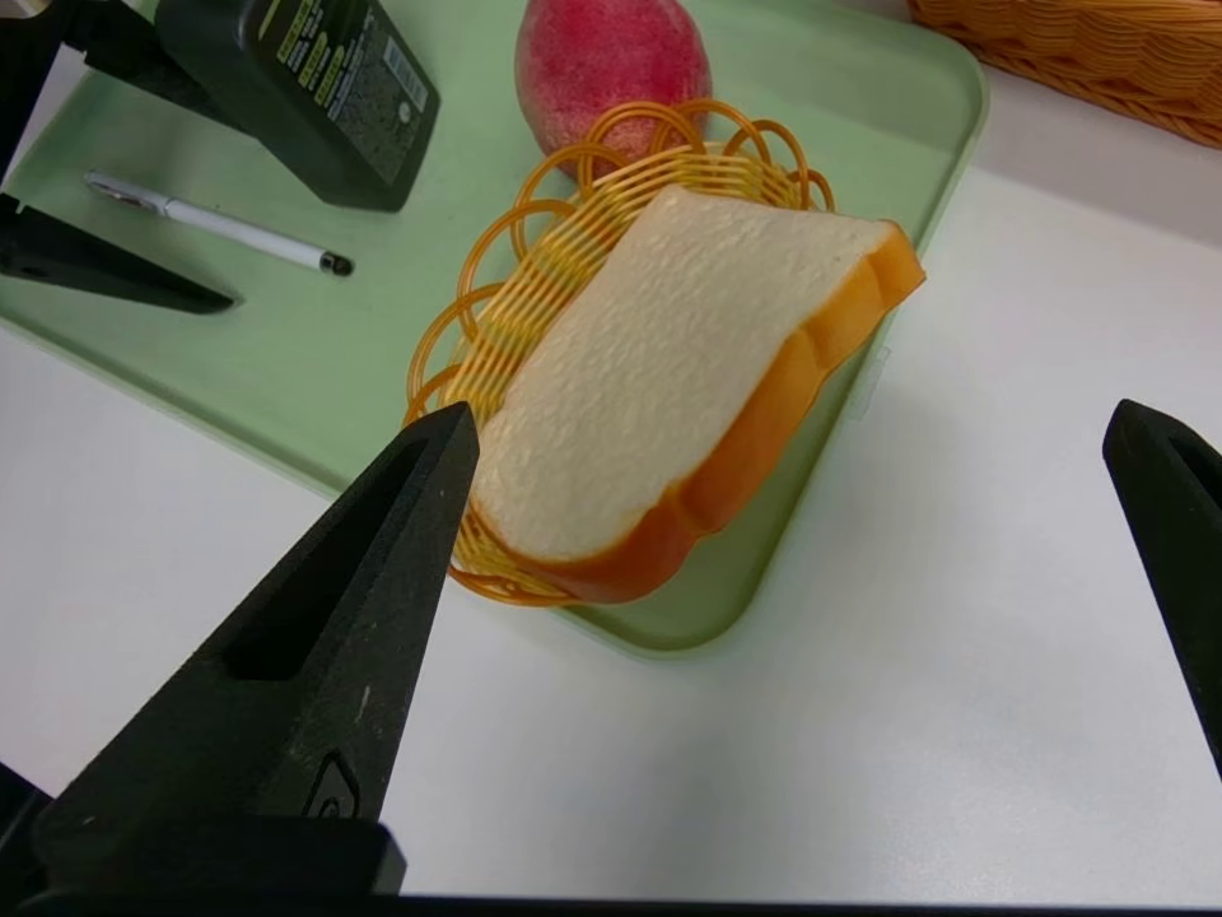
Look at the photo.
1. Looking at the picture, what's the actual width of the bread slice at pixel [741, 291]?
~0.130 m
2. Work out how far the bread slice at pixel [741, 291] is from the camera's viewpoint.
~0.237 m
